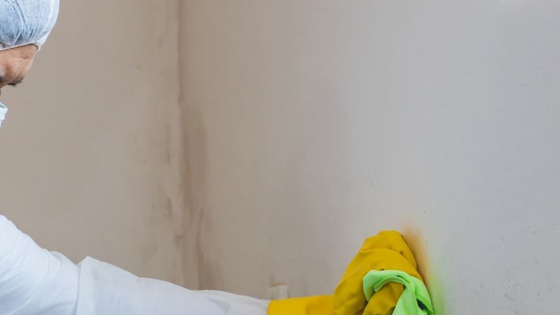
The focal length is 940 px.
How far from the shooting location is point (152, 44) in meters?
1.94

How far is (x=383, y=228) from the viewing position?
1.18 metres

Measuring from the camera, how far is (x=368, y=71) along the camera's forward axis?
1214mm

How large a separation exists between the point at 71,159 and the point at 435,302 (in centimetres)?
97

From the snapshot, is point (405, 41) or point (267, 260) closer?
point (405, 41)

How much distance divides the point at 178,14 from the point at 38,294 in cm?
86

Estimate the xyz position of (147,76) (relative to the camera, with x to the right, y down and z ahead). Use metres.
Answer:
(-0.27, -0.17, 1.92)

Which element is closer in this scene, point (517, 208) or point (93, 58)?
point (517, 208)

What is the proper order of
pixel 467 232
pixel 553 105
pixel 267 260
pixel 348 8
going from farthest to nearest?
pixel 267 260 → pixel 348 8 → pixel 467 232 → pixel 553 105

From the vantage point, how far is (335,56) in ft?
4.25

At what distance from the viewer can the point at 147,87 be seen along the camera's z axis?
1.92 m

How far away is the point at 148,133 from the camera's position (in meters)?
1.91

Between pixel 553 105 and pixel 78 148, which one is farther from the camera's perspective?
pixel 78 148

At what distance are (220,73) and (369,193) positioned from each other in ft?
1.94

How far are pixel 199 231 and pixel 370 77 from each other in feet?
2.38

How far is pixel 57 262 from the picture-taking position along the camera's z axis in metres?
1.30

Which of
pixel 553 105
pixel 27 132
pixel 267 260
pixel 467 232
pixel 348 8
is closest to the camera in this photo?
pixel 553 105

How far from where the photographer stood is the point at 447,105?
1043 mm

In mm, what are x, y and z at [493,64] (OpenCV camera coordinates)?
(216, -94, 956)

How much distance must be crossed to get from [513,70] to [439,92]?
15 cm

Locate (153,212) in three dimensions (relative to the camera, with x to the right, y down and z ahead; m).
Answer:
(-0.26, 0.11, 1.89)

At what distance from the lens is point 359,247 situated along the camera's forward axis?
125 cm

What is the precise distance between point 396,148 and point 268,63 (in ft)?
1.39
